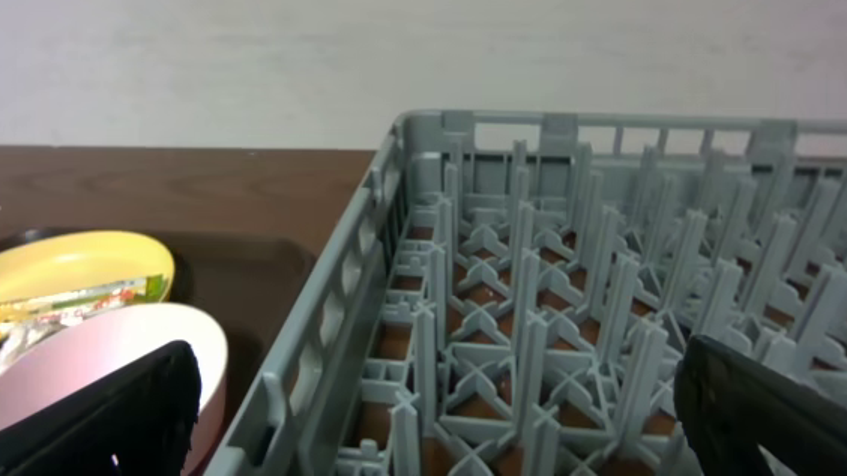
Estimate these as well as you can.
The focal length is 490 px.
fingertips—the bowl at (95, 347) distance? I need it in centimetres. 28.2cm
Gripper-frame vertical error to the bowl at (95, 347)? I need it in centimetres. 12.7cm down
